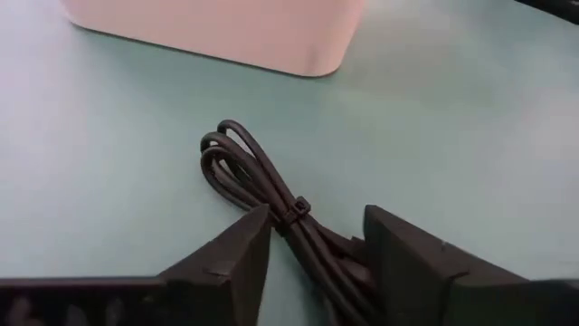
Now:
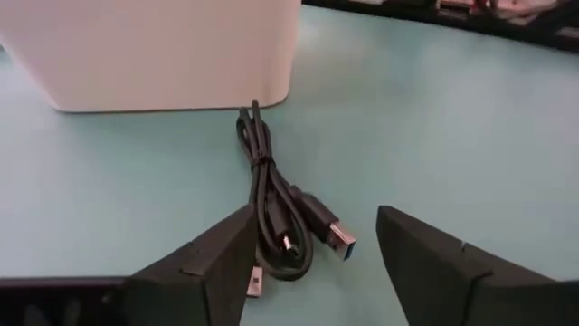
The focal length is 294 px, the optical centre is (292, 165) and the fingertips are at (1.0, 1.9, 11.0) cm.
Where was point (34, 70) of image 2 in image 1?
out of view
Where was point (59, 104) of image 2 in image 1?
[74, 16]
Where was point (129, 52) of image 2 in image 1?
out of view
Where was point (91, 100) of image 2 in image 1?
[108, 19]
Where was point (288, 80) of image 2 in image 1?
[342, 52]
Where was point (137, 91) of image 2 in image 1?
[161, 21]
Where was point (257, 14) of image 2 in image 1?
out of view
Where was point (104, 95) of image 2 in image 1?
[122, 17]
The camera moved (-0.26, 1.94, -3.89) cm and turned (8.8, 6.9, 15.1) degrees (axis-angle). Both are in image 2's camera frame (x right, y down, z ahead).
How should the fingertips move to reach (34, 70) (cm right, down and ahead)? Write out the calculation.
Same point in image 1: out of view, so can't triangulate
Estimated depth ≈ 18.3 cm
Right of the camera ≈ -16.3 cm
Down from the camera ≈ -6.0 cm
From the fingertips = (right, down, depth) − fingertips = (-16.3, -6.0, 18.3) − (1.0, 1.9, 11.0) = (-17.3, -7.9, 7.3) cm
If I closed now, would that point be between the fingertips? no
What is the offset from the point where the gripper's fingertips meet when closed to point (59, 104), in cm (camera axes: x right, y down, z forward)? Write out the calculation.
Same point in image 1: (74, 16)
Lens distortion: small
Corrected for the turn = (74, 16) rotated by (-8.8, -6.9, -15.1) degrees = (-1, 124)
Disparity in x = -1 − 59 = -60 px
Pixels from centre = -1 − 292 = -293 px
Depth = (focal length × move right − pixels from centre × move ahead) ÷ disparity = (294 × (-0.26) − (-293) × (-3.89)) ÷ (-60) = (-76.44 − 1139.77) ÷ (-60) = -1216.21 ÷ (-60) = 20.3 cm
Right of the camera ≈ -16.3 cm
Down from the camera ≈ -4.3 cm
From the fingertips = (right, down, depth) − fingertips = (-16.3, -4.3, 20.3) − (1.0, 1.9, 11.0) = (-17.3, -6.2, 9.3) cm
If I closed now, would that point be between the fingertips? no
